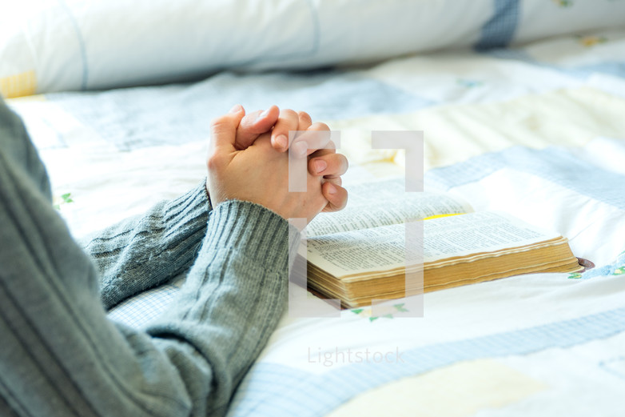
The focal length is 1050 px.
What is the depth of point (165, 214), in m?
0.891
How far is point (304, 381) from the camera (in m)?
0.697
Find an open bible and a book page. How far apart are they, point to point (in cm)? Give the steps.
Open bible: at (444, 247), depth ≈ 84.3 cm
Book page: at (436, 242), depth ≈ 85.2 cm
Difference in the image plane ≈ 0.7 cm
Depth difference = 85.2 − 84.3 = 0.9 cm
Total distance = √(difference in the image plane² + depth difference²) = √(0.7² + 0.9²) = 1.1 cm
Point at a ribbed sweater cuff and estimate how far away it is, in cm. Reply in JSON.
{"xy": [251, 234], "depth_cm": 80.5}
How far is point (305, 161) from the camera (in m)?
0.878
